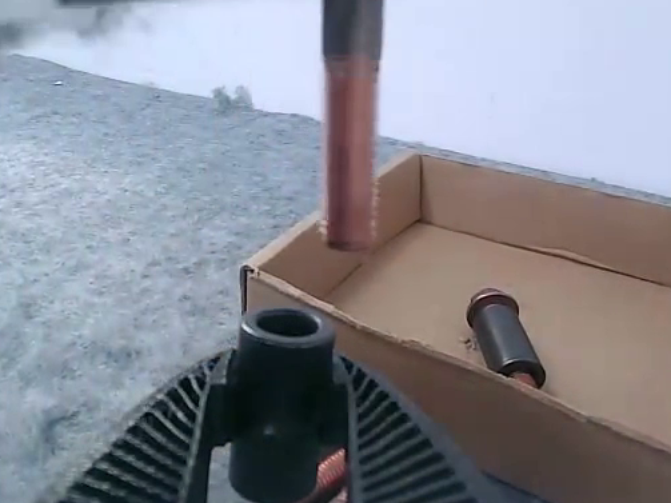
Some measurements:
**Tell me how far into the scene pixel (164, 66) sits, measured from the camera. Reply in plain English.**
In camera coordinates, pixel (164, 66) has a depth of 52.8 cm.

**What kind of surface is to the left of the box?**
A grey, carpet-like surface

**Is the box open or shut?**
The box is open at the top.

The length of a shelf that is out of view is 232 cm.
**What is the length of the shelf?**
232 cm

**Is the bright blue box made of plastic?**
No, the box is brown and looks like cardboard.

